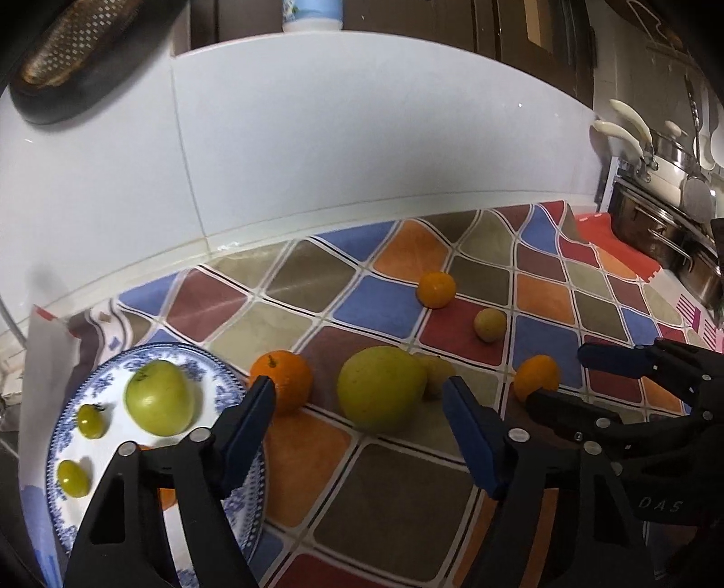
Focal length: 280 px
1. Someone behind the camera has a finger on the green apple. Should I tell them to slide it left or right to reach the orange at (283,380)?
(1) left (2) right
(2)
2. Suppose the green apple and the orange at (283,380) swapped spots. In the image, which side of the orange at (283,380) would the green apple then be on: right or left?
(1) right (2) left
(1)
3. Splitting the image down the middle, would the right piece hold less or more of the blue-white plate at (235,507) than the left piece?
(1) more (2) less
(2)
